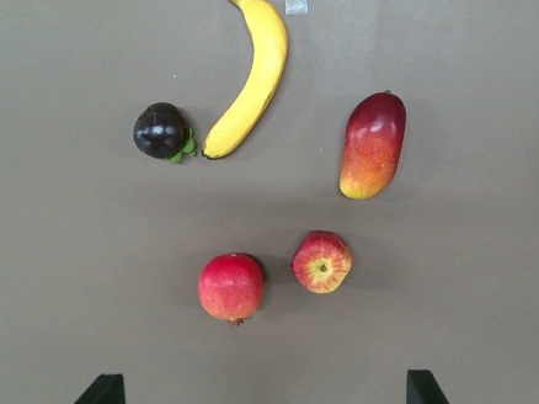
Going by the picture from the wrist, should the gripper shift up or shift down to point at the elongated red fruit? Tell me briefly.
Answer: In the picture, up.
How far must I translate sideways so my jaws align with the apple at pixel x=321, y=264? No need to be exact. Tell me briefly.
Answer: 35 mm right, approximately.
Relative to where the hand is now, is the banana left or right? Answer in a sentence.
Answer: That's left.
wrist view, how much up or down to line the jaws with the banana? No need to be exact. Tell me briefly.
Answer: Estimate: 218 mm up.
